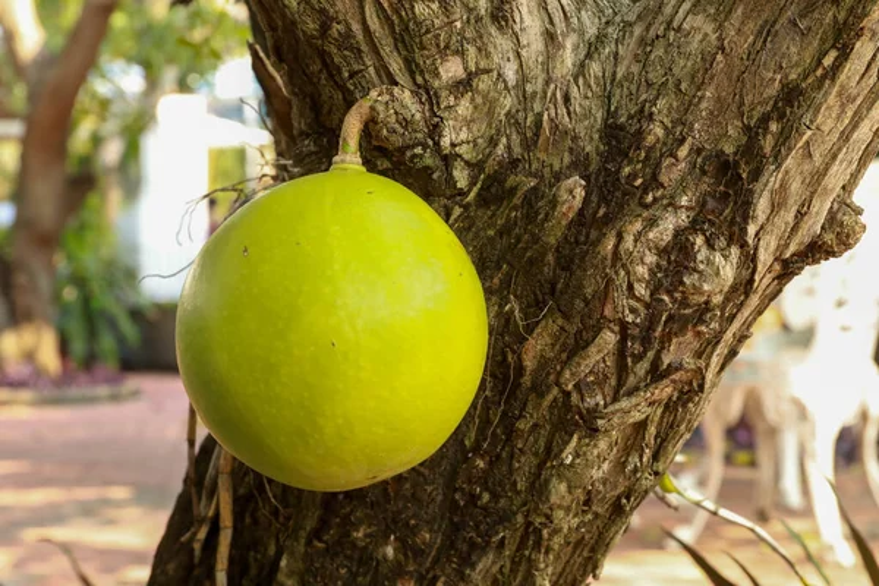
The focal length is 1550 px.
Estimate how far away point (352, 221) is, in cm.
84.3
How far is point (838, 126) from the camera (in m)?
0.901
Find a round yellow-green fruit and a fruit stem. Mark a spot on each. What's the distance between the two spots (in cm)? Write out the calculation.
Round yellow-green fruit: pixel (331, 331), depth: about 82.4 cm
Fruit stem: pixel (353, 132), depth: about 90.3 cm
Offset across the image: about 11.5 cm
Depth offset = 90.3 - 82.4 = 7.9 cm
Distance = sqrt(offset across the image^2 + depth offset^2) = sqrt(11.5^2 + 7.9^2) = 14.0 cm
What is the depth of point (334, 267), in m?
0.831
